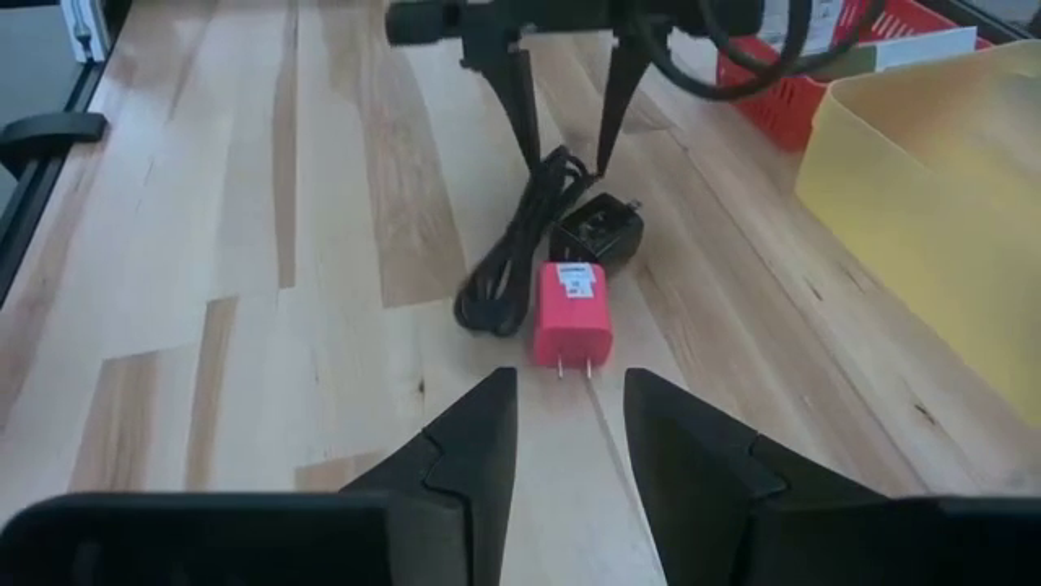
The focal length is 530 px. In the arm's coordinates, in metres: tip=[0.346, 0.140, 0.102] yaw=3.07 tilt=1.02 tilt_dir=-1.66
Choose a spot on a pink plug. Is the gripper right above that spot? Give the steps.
Pink plug: at (571, 313)
Going straight down, the gripper lands at: (538, 535)
Error right in the image ≈ 0.014 m
Error up in the image ≈ 0.082 m
Image right, in the arm's axes = (cos(yaw), sin(yaw)) = (cos(3.07), sin(3.07)) = (-0.997, 0.072)
Image up, in the arm's axes = (-sin(yaw), cos(yaw)) = (-0.072, -0.997)
Move = error right × image right + error up × image up = 0.014 × (-0.997, 0.072) + 0.082 × (-0.072, -0.997) = (-0.020, -0.081) m
Target = tip + move = (0.346, 0.140) + (-0.020, -0.081) = (0.326, 0.059) m
Distance to move = √((-0.020)² + (-0.081)²) = 0.083 m
Lined up (within 0.02 m)? 0.083 ≥ 0.02, so no
